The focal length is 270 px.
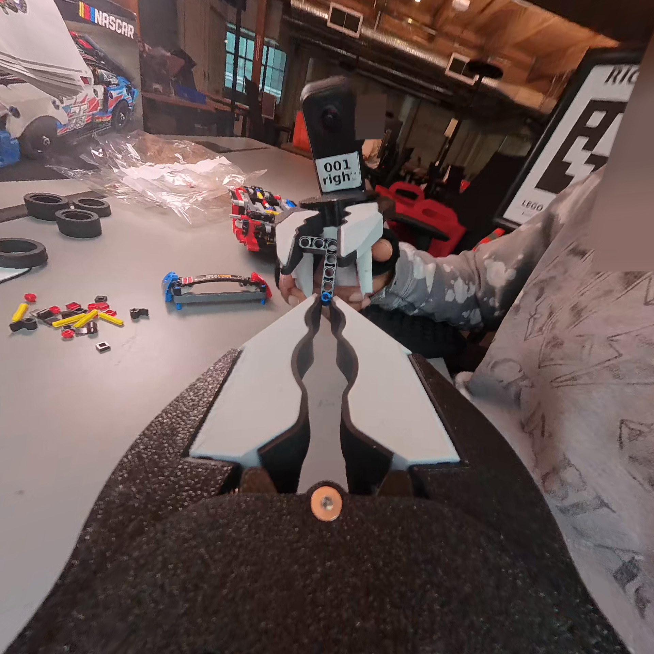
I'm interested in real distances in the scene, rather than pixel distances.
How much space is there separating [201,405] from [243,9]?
6.392 metres

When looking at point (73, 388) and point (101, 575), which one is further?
point (73, 388)

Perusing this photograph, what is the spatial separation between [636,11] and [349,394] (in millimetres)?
5172

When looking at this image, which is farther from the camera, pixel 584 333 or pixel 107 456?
pixel 584 333

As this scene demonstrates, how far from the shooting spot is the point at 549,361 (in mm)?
231

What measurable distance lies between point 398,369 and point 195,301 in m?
0.279

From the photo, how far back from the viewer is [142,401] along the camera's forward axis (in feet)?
0.679

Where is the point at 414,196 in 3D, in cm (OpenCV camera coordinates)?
(42.4, -63.2, 132.7)

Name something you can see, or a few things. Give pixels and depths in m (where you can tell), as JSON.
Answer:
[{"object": "grey table", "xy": [141, 389], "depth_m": 0.214}, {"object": "blue-and-red bumper assembly", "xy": [216, 286]}, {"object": "partly built red model", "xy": [254, 219], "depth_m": 0.403}, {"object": "blue pin", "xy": [326, 296]}, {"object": "clear plastic bag", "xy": [159, 177]}, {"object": "grey T-shaped beam", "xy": [329, 263], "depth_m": 0.146}]

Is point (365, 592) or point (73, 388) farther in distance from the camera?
point (73, 388)

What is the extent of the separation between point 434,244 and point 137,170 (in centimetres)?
90.1

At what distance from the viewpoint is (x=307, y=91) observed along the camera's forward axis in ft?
0.701

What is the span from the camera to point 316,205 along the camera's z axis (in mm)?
234

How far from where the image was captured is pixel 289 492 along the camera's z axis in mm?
184

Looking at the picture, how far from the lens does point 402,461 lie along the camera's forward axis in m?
0.063

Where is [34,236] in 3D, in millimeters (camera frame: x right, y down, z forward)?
(-349, -108, 328)

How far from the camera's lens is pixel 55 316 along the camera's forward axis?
0.243m

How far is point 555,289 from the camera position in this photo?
260 mm
